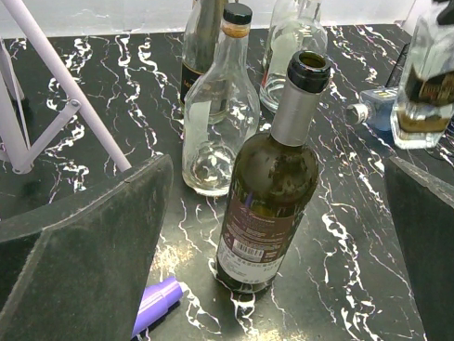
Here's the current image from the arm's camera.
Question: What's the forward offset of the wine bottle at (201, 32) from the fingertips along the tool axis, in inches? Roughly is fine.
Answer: 13 in

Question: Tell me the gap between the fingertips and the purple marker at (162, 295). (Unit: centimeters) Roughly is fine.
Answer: 29 cm

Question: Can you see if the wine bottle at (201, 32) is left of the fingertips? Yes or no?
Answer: yes

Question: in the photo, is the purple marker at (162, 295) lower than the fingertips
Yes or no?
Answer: yes

